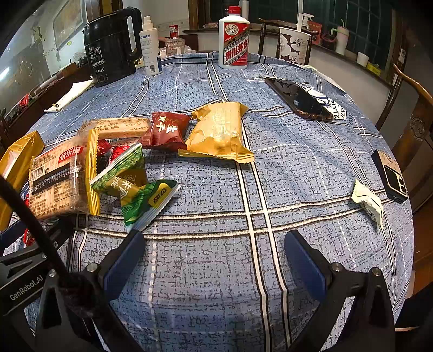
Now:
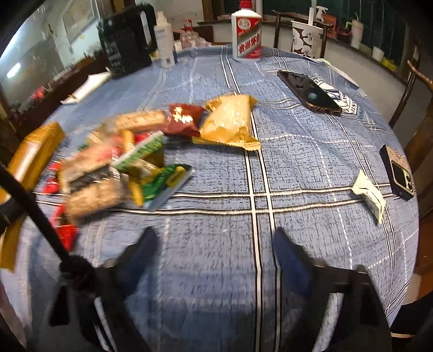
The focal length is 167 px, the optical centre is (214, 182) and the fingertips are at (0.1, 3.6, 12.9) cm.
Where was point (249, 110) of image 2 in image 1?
[239, 118]
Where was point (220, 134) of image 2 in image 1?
[209, 146]
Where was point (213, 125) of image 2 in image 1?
[201, 136]
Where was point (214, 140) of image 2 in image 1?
[203, 152]
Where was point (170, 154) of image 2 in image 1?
[153, 169]
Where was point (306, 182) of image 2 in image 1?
[304, 195]
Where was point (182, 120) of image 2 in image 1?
[166, 131]
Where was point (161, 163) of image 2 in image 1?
[144, 180]
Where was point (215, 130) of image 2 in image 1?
[203, 141]
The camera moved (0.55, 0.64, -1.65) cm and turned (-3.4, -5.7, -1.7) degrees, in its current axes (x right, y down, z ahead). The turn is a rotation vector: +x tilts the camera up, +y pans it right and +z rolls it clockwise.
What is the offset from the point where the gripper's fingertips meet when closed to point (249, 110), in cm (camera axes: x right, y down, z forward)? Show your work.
In image 1: (239, 118)
Lens distortion: small
With the camera's turn undone = (239, 118) rotated by (3.4, 5.7, 1.7) degrees = (259, 106)
Disparity in x = 259 - 249 = 10 px
Pixels from centre = 259 - 214 = 45 px
Depth = (focal length × move right - pixels from centre × move ahead) / disparity = (167 × 0.55 - 45 × (-1.65)) / 10 = (91.85 - (-74.25)) / 10 = 166.1 / 10 = 16.6 cm
Right of the camera ≈ 3.7 cm
Down from the camera ≈ -7.9 cm
Offset = (right, down, depth) - fingertips = (3.7, -7.9, 16.6) - (0.1, 3.6, 12.9) = (3.6, -11.5, 3.7) cm
Is that point where the fingertips would close? no
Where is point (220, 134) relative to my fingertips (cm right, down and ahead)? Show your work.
In image 1: (209, 146)
Lens distortion: small
With the camera's turn undone = (209, 146) rotated by (3.4, 5.7, 1.7) degrees = (227, 135)
Disparity in x = 227 - 220 = 7 px, too small to triangulate
Estimated depth ≈ 15.6 cm
Right of the camera = (x - centre x) × depth / focal length = (220 - 214) × 15.6 / 167 = 0.6 cm
Down from the camera = (y - centre y) × depth / focal length = (134 - 182) × 15.6 / 167 = -4.5 cm
Offset = (right, down, depth) - fingertips = (0.6, -4.5, 15.6) - (0.1, 3.6, 12.9) = (0.5, -8.1, 2.7) cm
Is that point where the fingertips would close? no
